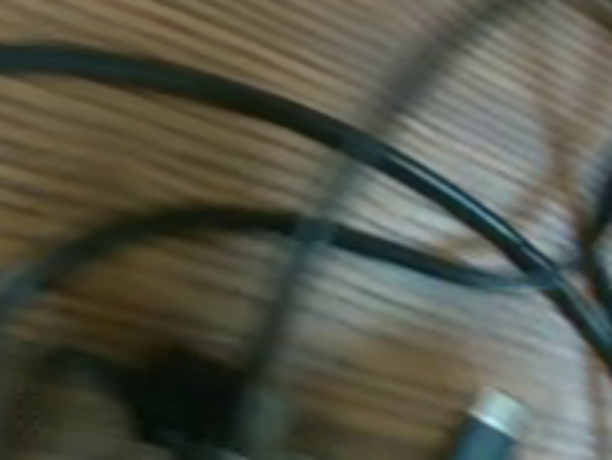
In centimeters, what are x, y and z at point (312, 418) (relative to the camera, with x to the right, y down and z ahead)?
(0.1, 3.2, 16.9)

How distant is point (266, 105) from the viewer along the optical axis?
155 mm

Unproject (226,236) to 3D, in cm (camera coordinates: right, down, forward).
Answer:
(-1.2, 0.1, 15.4)

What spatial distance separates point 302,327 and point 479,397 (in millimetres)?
43

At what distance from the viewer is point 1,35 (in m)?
0.128

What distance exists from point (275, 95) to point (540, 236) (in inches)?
2.50

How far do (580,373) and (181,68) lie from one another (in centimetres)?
10.5

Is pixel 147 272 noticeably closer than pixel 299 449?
Yes

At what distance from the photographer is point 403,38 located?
6.65 inches

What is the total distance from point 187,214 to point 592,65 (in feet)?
0.278

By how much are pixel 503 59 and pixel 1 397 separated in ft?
0.335

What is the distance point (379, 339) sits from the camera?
0.574ft

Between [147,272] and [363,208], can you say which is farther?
[363,208]

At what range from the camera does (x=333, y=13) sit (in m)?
0.160

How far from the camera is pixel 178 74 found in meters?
0.145

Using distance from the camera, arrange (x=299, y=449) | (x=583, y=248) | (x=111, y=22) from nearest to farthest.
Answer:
(x=111, y=22)
(x=299, y=449)
(x=583, y=248)

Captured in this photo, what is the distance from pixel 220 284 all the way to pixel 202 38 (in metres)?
0.037

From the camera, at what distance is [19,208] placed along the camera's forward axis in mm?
133

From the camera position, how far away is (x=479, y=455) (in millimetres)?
191

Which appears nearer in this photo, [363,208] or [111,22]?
[111,22]

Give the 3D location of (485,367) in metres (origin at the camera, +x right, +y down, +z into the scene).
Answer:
(0.031, 0.025, 0.191)

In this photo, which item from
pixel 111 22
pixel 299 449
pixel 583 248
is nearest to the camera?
pixel 111 22

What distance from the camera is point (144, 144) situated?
14.3cm
